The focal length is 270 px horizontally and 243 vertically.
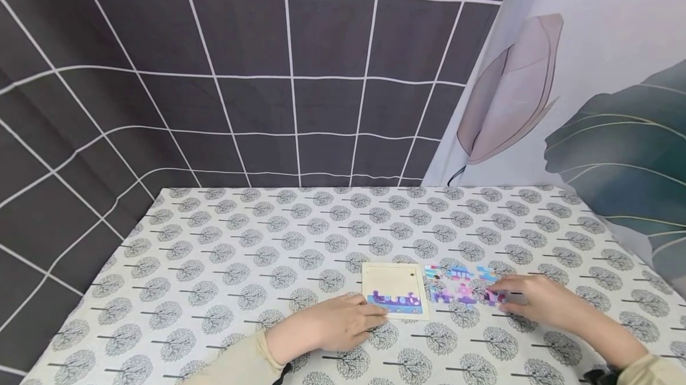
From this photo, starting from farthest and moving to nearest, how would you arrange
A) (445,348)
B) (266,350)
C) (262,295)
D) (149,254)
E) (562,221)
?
(562,221) > (149,254) > (262,295) > (445,348) > (266,350)

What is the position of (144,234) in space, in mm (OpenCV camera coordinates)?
(-411, 98, 558)

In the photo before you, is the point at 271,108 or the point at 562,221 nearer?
the point at 271,108

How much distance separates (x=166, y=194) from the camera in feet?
2.100

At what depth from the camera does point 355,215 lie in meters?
0.618

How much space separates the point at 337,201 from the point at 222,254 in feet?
0.901

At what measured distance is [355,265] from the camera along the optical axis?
1.716 ft

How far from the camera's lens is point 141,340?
41.2cm

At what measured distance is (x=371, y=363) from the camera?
402mm

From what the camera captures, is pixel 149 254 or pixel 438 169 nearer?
pixel 149 254

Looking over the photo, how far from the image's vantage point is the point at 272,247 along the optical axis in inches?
21.59

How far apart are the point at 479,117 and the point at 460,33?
20.3 cm

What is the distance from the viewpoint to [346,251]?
0.548 m

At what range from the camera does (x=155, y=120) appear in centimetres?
50.7

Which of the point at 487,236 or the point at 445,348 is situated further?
the point at 487,236

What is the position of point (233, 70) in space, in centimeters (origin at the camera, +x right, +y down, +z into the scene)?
(-17.6, -21.8, 43.8)

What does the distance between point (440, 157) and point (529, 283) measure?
1.050ft

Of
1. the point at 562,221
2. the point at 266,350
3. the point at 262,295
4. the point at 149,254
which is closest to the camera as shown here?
the point at 266,350

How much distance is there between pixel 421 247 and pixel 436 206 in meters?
0.135

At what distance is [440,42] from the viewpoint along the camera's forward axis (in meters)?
0.436

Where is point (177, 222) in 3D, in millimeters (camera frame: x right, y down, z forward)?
(-360, 73, 587)

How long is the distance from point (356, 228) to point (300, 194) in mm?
168

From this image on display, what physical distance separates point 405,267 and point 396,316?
101mm
